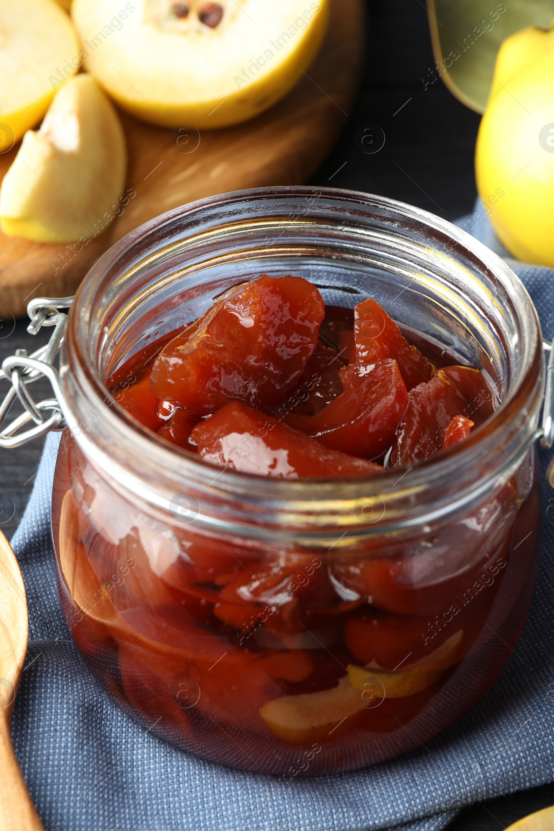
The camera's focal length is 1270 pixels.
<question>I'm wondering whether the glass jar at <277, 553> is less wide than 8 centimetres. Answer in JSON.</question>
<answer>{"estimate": false}</answer>
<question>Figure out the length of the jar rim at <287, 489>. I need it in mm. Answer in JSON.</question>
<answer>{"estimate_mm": 100}</answer>
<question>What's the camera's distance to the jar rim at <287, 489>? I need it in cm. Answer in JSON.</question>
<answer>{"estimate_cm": 24.4}</answer>
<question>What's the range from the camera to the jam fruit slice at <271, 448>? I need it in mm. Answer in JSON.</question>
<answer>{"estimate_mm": 260}</answer>
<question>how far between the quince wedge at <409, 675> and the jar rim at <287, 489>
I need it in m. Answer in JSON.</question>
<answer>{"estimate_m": 0.057}</answer>
